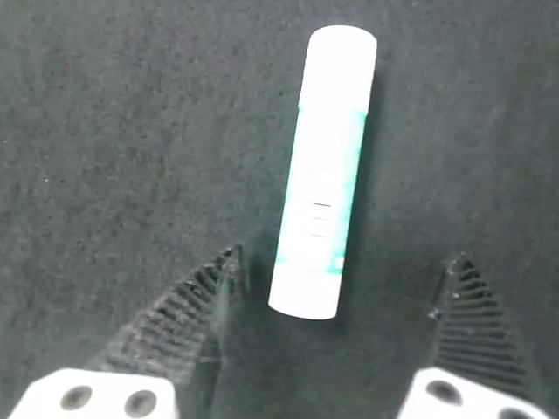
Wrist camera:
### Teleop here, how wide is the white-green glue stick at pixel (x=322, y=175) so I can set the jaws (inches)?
0.9

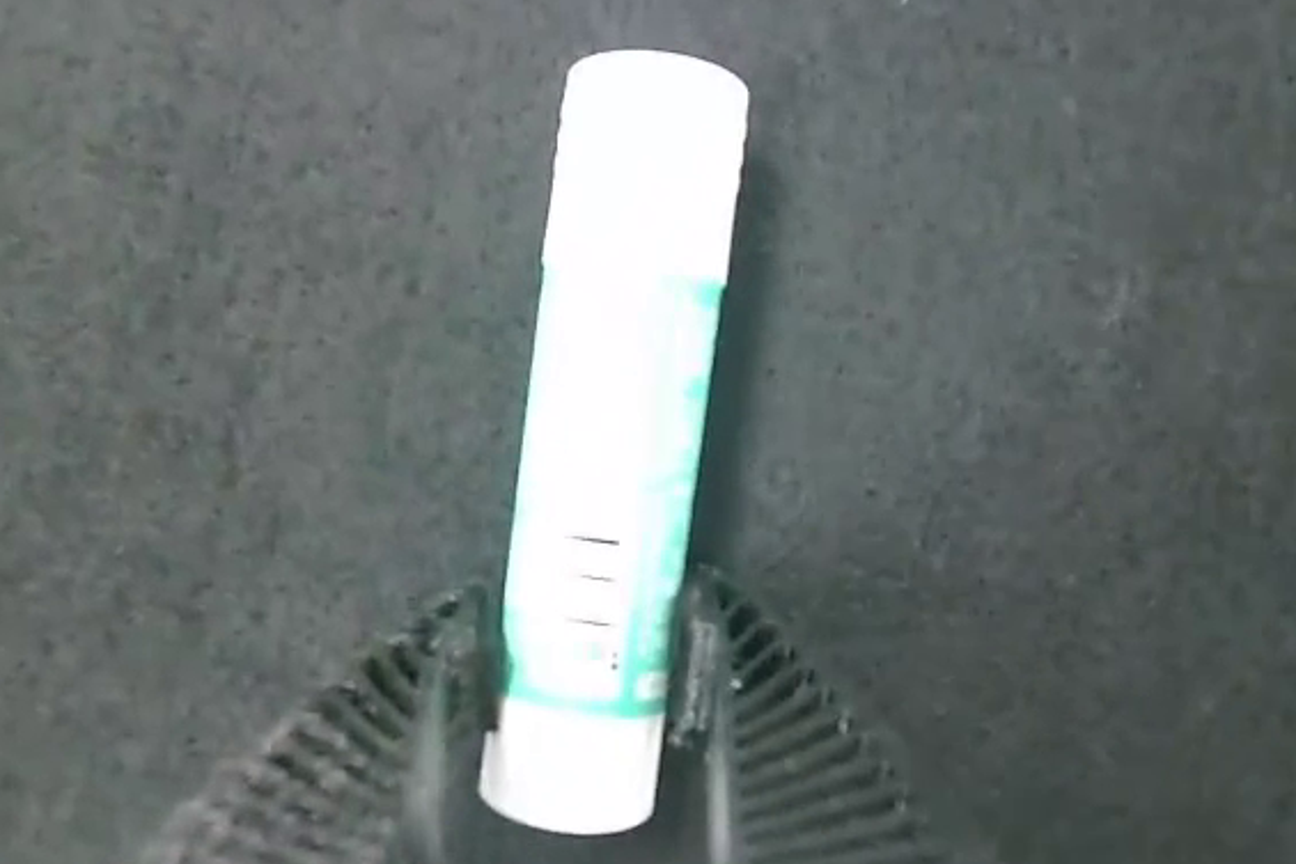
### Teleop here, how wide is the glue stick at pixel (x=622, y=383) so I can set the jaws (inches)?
0.9

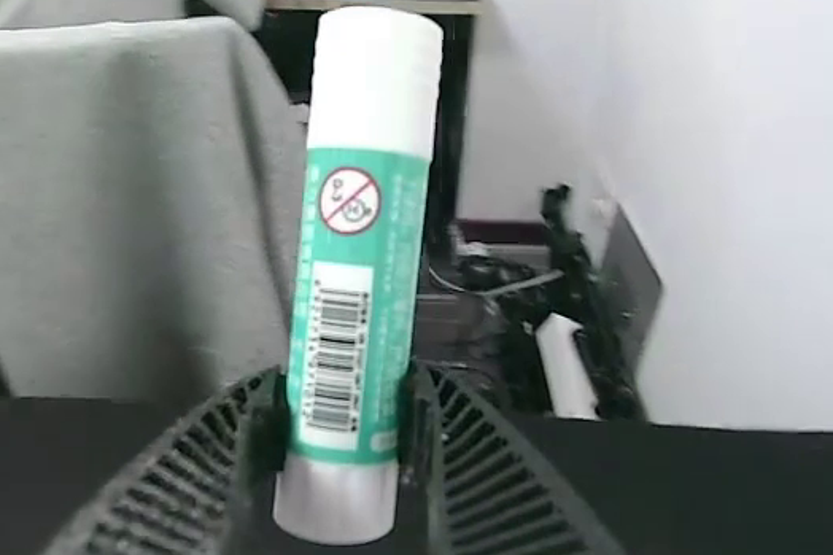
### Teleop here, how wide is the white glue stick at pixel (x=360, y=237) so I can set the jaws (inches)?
0.9

